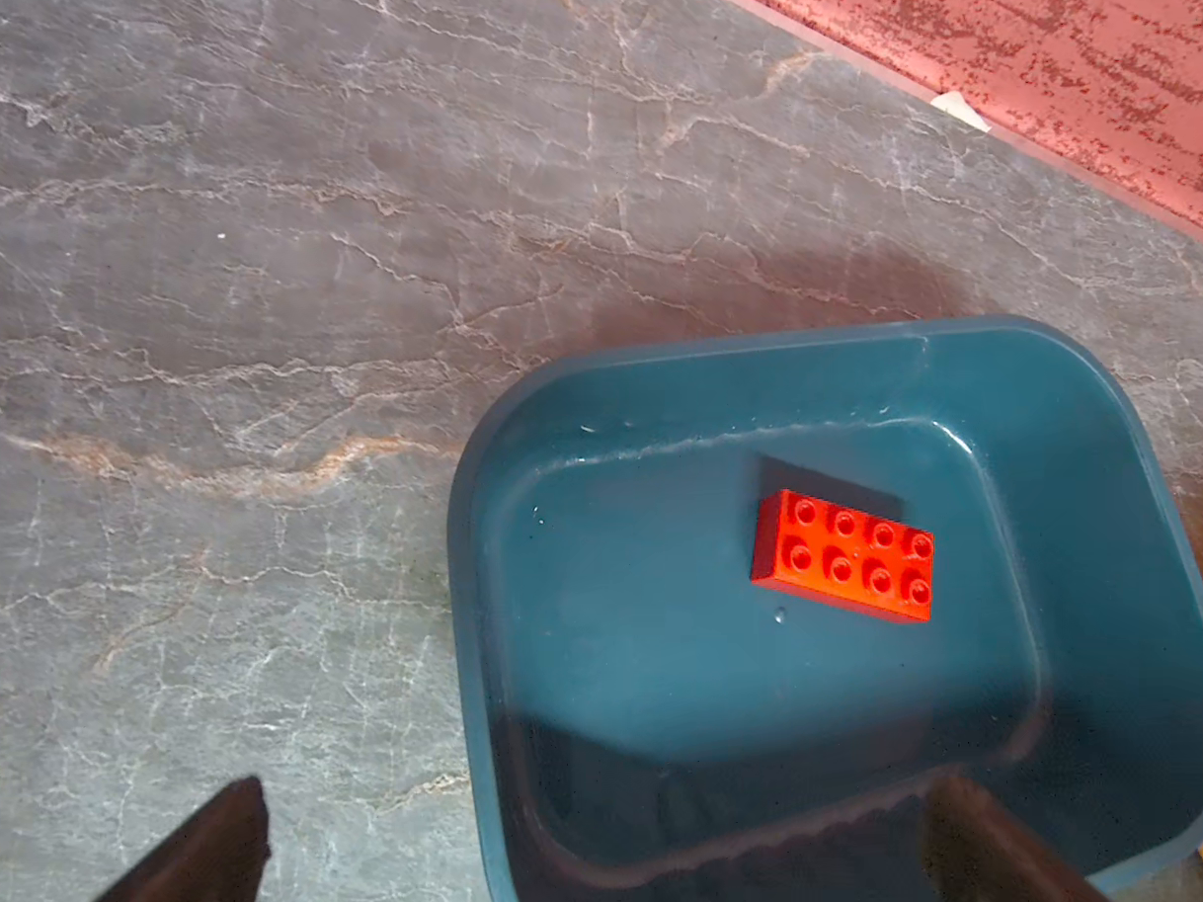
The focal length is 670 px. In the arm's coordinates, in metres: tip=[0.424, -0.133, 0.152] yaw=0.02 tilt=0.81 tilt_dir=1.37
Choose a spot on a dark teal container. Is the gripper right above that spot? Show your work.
Dark teal container: pixel (1131, 500)
Spot straight below the gripper: (495, 734)
Offset right in the picture ≈ 0.216 m
Offset up in the picture ≈ 0.072 m
Picture right, in the arm's axes = (cos(yaw), sin(yaw)) = (cos(0.02), sin(0.02)) = (1.000, 0.020)
Picture up, in the arm's axes = (-sin(yaw), cos(yaw)) = (-0.020, 1.000)
Move = offset right · picture right + offset up · picture up = 0.216 · (1.000, 0.020) + 0.072 · (-0.020, 1.000) = (0.215, 0.076) m
Goal = tip + move = (0.424, -0.133) + (0.215, 0.076) = (0.639, -0.057) m
Distance to move = √(0.215² + 0.076²) = 0.228 m
Lined up (within 0.02 m)? 0.228 ≥ 0.02, so no
